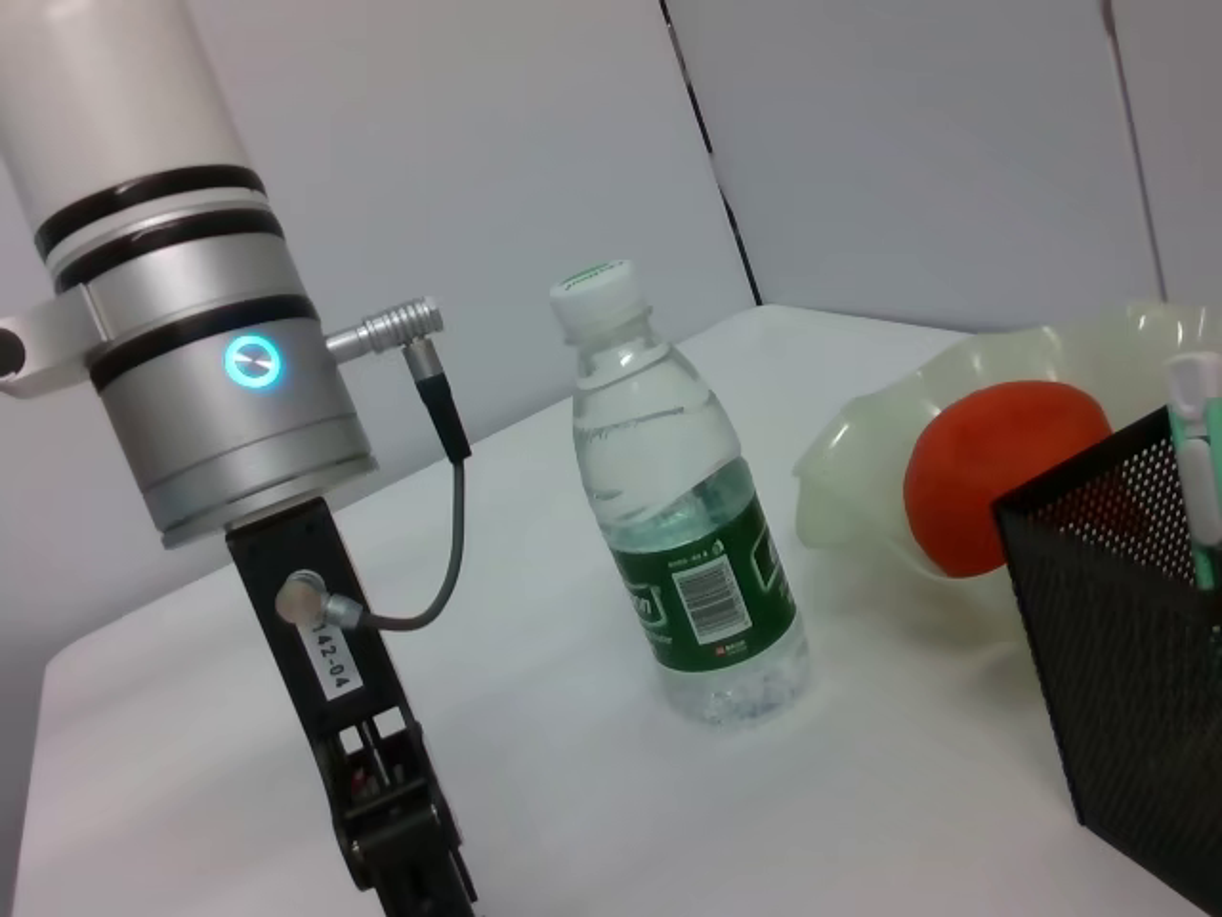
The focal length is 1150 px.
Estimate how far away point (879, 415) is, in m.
0.534
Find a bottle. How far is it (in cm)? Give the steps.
Position in the image: (686, 572)
Edges: (589, 270), (754, 718)
Span in the image = √((754 − 589)² + (718 − 270)²) = 477 px
True span ≈ 17.8 cm
Distance = focal length × true span ÷ span in the image = 1150 × 17.8 ÷ 477 = 42.9 cm
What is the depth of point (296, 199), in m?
0.819
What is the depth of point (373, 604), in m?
0.680
